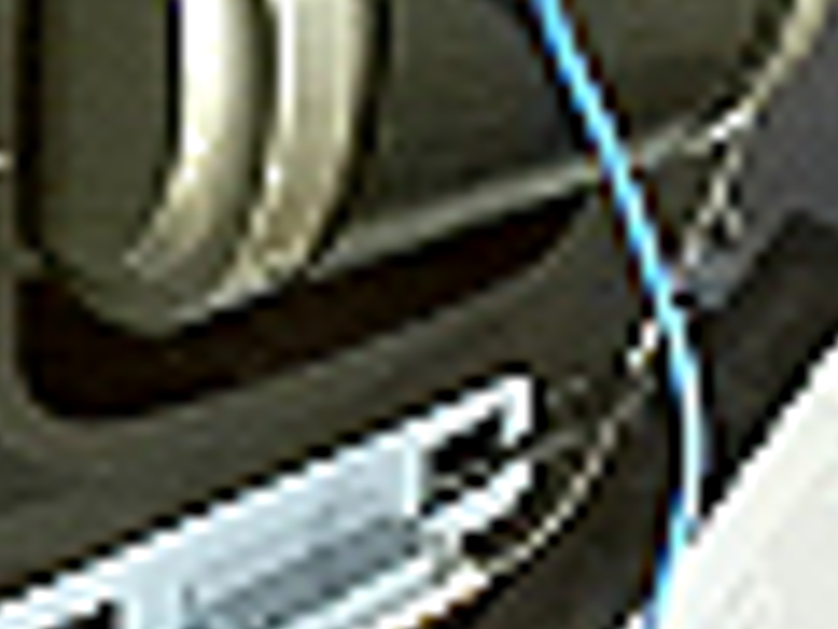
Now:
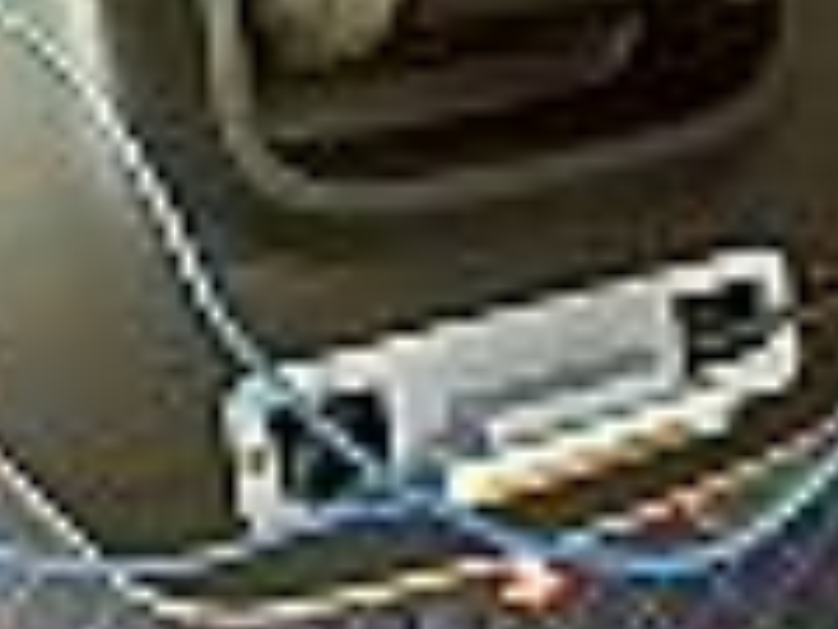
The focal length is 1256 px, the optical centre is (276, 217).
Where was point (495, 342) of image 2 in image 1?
[244, 529]
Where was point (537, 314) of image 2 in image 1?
[290, 490]
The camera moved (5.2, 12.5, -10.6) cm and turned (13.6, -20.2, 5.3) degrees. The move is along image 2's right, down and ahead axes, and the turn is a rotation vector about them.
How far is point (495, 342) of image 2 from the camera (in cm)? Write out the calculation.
In image 1: (244, 529)
Lens distortion: small
Corrected for the turn = (244, 529) rotated by (-13.6, 20.2, -5.3) degrees = (774, 887)
Parallax in y = 887 - 342 = 545 px
Pixels from centre = 887 - 217 = 670 px
Depth = (focal length * move down - pixels from centre * move ahead) / parallax = (1256 * 12.5 - 670 * (-10.6)) / 545 = (15700 - (-7102)) / 545 = 22802 / 545 = 41.8 cm
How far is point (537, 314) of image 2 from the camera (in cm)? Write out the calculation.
In image 1: (290, 490)
Lens distortion: small
Corrected for the turn = (290, 490) rotated by (-13.6, 20.2, -5.3) degrees = (825, 839)
Parallax in y = 839 - 314 = 525 px
Pixels from centre = 839 - 217 = 622 px
Depth = (focal length * move down - pixels from centre * move ahead) / parallax = (1256 * 12.5 - 622 * (-10.6)) / 525 = (15700 - (-6593.2)) / 525 = 22293.2 / 525 = 42.5 cm
